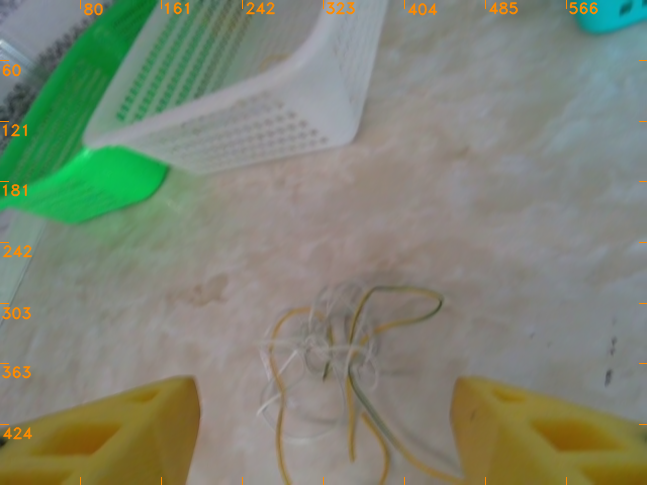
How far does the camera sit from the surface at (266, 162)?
0.372 m
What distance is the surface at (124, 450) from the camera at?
0.061 m
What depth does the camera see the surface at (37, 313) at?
0.473 m
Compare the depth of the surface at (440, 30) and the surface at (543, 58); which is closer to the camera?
the surface at (543, 58)
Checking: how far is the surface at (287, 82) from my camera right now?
0.222 m
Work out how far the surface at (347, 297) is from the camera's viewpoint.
0.255 m
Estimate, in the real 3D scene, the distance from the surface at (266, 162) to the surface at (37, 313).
0.347 m
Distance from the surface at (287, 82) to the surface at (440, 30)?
0.182 m
